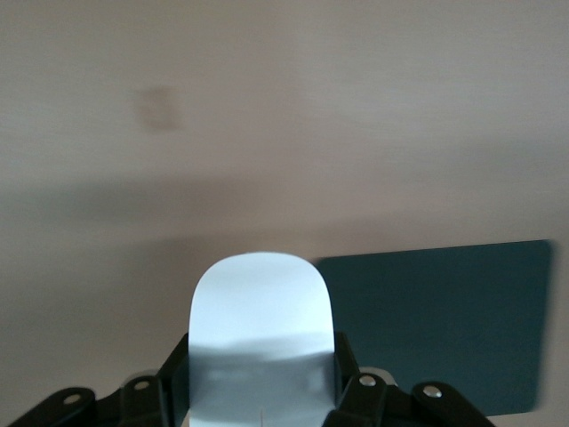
Input: Depth of the mouse @ (261, 330) from the viewer? Measure in mm. Answer in a sentence.
Output: In camera coordinates, the mouse @ (261, 330) has a depth of 136 mm.
Input: Tell which is farther away: point (267, 324) or point (479, 107). Answer in a sentence.
Output: Between point (267, 324) and point (479, 107), the greater distance from the camera belongs to point (479, 107).
Input: camera to point (141, 69) distance pls
Measure in mm. Answer in a sentence.
Output: The camera depth at point (141, 69) is 232 mm.
Input: How far away does point (211, 143) sit from the point where this was shot? Measure in mm. Answer in a sentence.
Output: In this image, the depth of point (211, 143) is roughly 245 mm.
